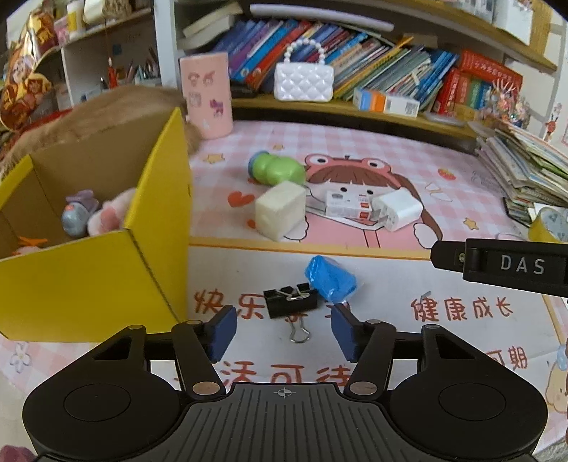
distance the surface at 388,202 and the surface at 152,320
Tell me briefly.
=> Close to 266 mm.
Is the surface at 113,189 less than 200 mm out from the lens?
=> No.
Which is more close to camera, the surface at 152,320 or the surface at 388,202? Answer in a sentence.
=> The surface at 152,320 is the nearer one.
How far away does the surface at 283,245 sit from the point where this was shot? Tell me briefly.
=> Looks like 275 mm.
